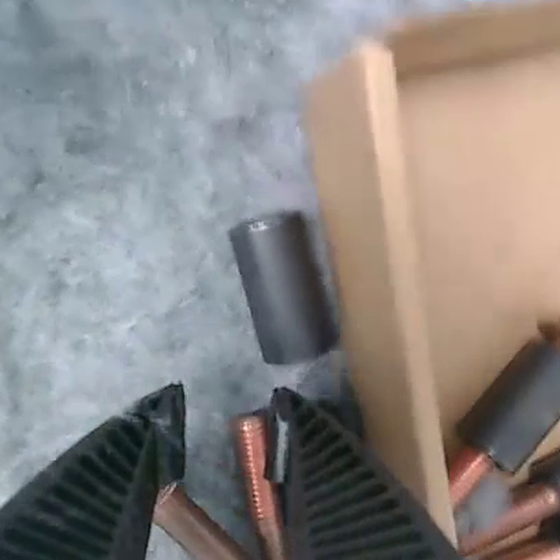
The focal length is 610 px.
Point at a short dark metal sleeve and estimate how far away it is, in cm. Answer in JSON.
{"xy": [279, 287], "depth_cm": 14.9}
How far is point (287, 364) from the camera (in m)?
0.16
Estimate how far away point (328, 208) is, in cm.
15.6
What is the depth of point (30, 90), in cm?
14.3
